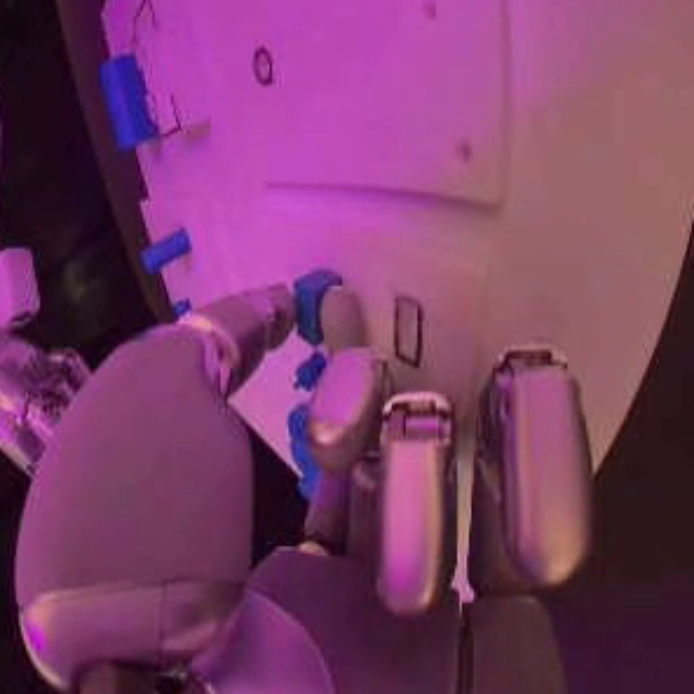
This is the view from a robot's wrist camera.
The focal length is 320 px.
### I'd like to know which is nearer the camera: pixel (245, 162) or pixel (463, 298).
pixel (463, 298)

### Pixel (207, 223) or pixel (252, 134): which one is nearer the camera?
pixel (252, 134)

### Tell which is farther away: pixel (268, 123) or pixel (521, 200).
pixel (268, 123)

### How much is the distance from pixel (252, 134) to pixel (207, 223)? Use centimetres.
8.5 cm

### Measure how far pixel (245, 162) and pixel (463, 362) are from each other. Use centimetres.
12.7 cm

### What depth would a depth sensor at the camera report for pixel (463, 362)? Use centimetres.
11.4 cm

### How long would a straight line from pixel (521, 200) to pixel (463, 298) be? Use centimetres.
3.3 cm

